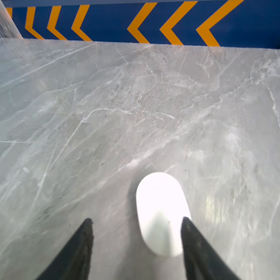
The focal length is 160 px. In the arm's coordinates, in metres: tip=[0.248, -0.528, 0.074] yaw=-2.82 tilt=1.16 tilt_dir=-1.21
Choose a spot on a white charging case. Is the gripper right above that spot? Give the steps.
White charging case: at (160, 205)
Where the gripper would land: (141, 242)
Offset right in the image ≈ 0.017 m
Offset up in the image ≈ 0.020 m
Image right, in the arm's axes = (cos(yaw), sin(yaw)) = (cos(-2.82), sin(-2.82)) = (-0.949, -0.316)
Image up, in the arm's axes = (-sin(yaw), cos(yaw)) = (0.316, -0.949)
Move = offset right × image right + offset up × image up = 0.017 × (-0.949, -0.316) + 0.020 × (0.316, -0.949) = (-0.010, -0.024) m
Target = tip + move = (0.248, -0.528) + (-0.010, -0.024) = (0.238, -0.552) m
Length of the move = √((-0.010)² + (-0.024)²) = 0.026 m
Lined up (within 0.02 m)? 0.026 ≥ 0.02, so no
